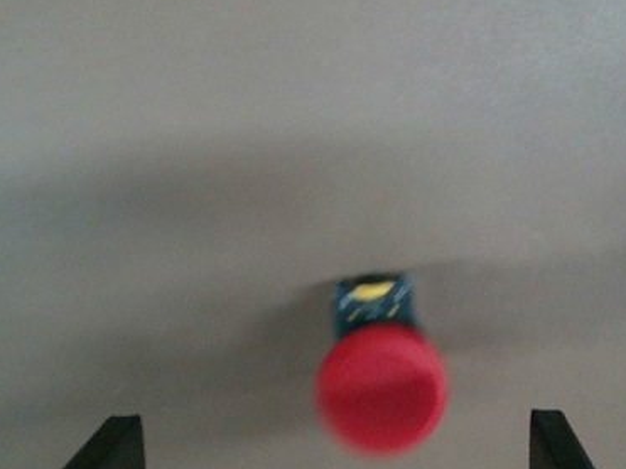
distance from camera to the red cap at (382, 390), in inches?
7.8 in, roughly.
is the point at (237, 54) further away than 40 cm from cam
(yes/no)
No
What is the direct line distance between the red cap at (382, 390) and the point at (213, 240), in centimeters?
Roughly 10.2 cm in a straight line.
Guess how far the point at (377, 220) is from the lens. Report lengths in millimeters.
Close to 263 mm.
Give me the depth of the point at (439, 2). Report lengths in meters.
Estimated at 0.245 m.
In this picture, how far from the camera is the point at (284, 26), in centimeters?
25.0 cm or so.
